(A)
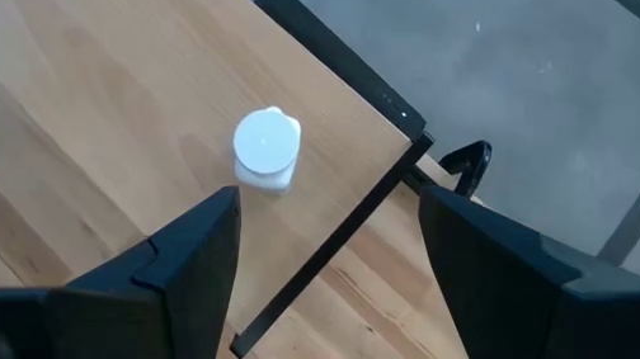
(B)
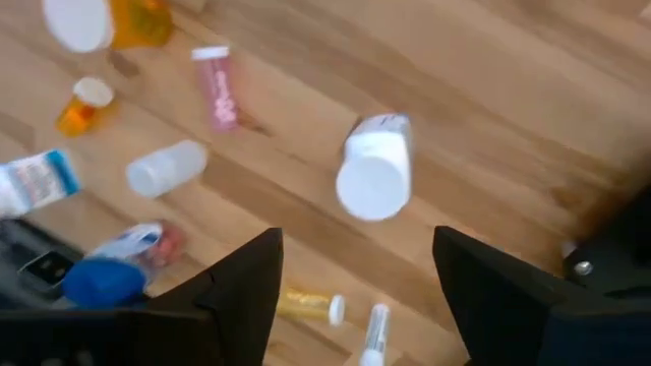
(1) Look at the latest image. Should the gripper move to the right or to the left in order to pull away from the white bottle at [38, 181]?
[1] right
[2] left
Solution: 1
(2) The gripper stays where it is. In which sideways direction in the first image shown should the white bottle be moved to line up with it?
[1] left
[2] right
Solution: 2
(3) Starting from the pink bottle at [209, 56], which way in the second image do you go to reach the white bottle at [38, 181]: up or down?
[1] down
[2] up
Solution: 1
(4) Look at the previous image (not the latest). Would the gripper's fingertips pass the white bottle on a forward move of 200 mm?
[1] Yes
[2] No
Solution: 1
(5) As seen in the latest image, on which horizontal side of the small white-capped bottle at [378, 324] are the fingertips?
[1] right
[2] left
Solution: 2
